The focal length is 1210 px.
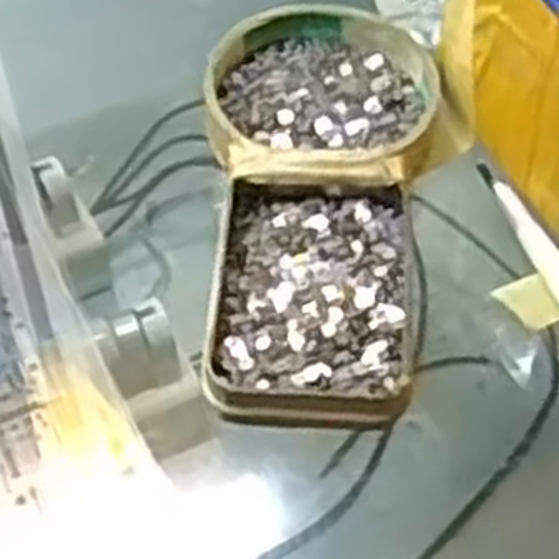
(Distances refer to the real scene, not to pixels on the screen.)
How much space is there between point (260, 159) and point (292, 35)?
77 mm

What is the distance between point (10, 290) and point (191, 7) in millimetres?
408

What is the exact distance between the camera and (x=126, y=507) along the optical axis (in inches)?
13.18

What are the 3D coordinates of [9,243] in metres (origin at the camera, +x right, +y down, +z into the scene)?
(-0.086, -0.012, 0.397)

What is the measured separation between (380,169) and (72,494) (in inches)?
5.70

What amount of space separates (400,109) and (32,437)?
6.96 inches

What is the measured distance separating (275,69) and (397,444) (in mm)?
200

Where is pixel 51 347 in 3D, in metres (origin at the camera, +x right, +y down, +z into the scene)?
(-0.068, 0.020, 0.369)

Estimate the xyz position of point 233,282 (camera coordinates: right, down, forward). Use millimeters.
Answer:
(-14, 1, 386)

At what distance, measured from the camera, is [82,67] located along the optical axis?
2.341 feet

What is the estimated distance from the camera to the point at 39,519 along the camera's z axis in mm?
333

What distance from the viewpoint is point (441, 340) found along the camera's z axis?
0.601 meters

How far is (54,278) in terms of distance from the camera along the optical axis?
0.387m

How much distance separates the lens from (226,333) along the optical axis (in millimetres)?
373

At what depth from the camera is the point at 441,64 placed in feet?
1.431

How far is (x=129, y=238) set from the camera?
0.637 metres

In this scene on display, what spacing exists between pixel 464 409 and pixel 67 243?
20.5 cm

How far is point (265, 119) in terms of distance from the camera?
17.10 inches
